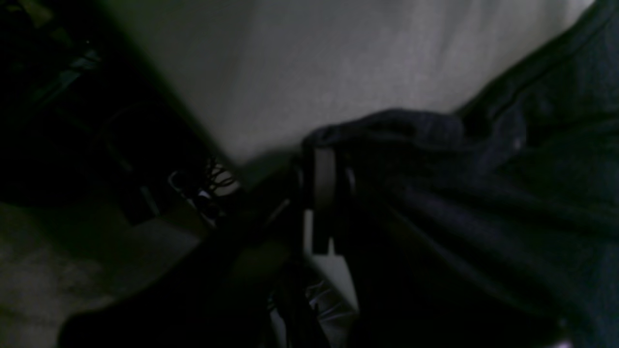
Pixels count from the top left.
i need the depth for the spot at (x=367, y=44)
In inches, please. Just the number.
5.3
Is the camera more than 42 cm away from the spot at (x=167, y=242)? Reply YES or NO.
YES
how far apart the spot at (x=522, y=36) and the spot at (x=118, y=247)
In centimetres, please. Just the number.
99.7
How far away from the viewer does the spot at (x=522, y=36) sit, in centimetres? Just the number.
16.1
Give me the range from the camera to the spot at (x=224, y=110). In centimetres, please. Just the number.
11.9
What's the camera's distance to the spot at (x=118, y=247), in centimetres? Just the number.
78.2
